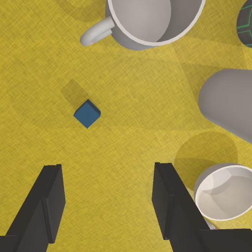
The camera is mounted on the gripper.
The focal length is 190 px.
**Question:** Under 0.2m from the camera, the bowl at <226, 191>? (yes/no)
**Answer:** No.

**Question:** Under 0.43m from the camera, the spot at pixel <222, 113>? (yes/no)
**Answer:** Yes.

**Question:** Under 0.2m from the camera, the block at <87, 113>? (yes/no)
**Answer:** No.

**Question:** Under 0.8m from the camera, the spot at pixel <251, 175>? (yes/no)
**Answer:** Yes.

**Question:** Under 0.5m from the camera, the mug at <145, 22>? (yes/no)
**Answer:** Yes.

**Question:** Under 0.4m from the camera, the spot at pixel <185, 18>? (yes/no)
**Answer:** Yes.

